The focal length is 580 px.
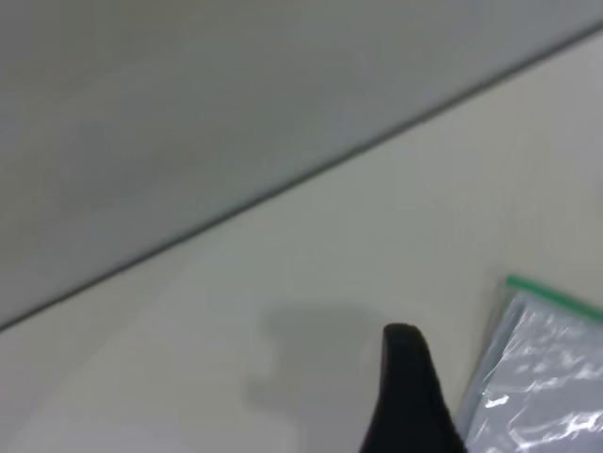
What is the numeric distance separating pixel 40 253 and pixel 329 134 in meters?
0.274

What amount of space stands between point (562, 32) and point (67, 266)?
0.527m

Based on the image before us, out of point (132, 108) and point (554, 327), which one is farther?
point (554, 327)

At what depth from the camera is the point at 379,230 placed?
0.574 meters

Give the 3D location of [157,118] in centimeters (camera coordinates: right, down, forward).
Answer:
(-10.1, -7.8, 39.1)

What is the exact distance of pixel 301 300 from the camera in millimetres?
564

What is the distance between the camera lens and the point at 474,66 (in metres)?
0.555

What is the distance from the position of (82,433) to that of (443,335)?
1.154ft

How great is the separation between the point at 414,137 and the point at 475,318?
191 mm

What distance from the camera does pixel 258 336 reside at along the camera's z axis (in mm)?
559

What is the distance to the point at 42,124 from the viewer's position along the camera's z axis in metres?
0.343

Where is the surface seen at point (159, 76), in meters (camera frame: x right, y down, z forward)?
(-0.090, -0.095, 0.351)

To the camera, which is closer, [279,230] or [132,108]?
[132,108]

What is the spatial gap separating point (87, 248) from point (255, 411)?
21.5cm

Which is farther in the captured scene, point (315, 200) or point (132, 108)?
point (315, 200)

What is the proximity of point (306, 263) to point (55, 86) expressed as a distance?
30.9 centimetres

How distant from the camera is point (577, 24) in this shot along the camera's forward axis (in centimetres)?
57.3

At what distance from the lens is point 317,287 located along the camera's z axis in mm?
566

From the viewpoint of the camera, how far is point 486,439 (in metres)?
0.522

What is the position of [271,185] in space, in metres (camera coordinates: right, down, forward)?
(-0.037, -0.049, 0.587)

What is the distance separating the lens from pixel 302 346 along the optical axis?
554 millimetres
